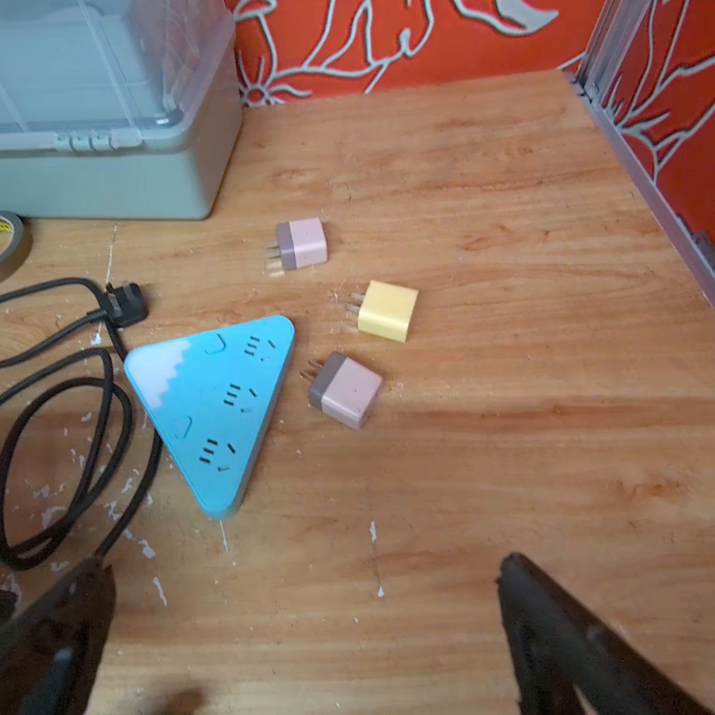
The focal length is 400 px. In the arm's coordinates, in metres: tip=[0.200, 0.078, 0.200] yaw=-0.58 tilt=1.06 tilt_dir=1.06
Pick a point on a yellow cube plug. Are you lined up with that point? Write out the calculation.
Yellow cube plug: pixel (386, 312)
Where the gripper would land if lowered vertically: (338, 616)
Error right in the picture ≈ 0.050 m
Error up in the picture ≈ 0.200 m
Picture right, in the arm's axes = (cos(yaw), sin(yaw)) = (cos(-0.58), sin(-0.58)) = (0.836, -0.548)
Picture up, in the arm's axes = (-sin(yaw), cos(yaw)) = (0.548, 0.836)
Move = error right × picture right + error up × picture up = 0.050 × (0.836, -0.548) + 0.200 × (0.548, 0.836) = (0.151, 0.140) m
New position = tip + move = (0.200, 0.078) + (0.151, 0.140) = (0.351, 0.218) m
Distance to move = √(0.151² + 0.140²) = 0.206 m
Lined up (within 0.02 m)? 0.206 ≥ 0.02, so no
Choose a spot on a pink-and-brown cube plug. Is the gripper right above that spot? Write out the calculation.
Pink-and-brown cube plug: pixel (347, 390)
Where the gripper would land if lowered vertically: (338, 616)
Error right in the picture ≈ 0.014 m
Error up in the picture ≈ 0.134 m
Picture right, in the arm's axes = (cos(yaw), sin(yaw)) = (cos(-0.58), sin(-0.58)) = (0.836, -0.548)
Picture up, in the arm's axes = (-sin(yaw), cos(yaw)) = (0.548, 0.836)
Move = error right × picture right + error up × picture up = 0.014 × (0.836, -0.548) + 0.134 × (0.548, 0.836) = (0.085, 0.104) m
New position = tip + move = (0.200, 0.078) + (0.085, 0.104) = (0.285, 0.182) m
Distance to move = √(0.085² + 0.104²) = 0.134 m
Lined up (within 0.02 m)? 0.134 ≥ 0.02, so no
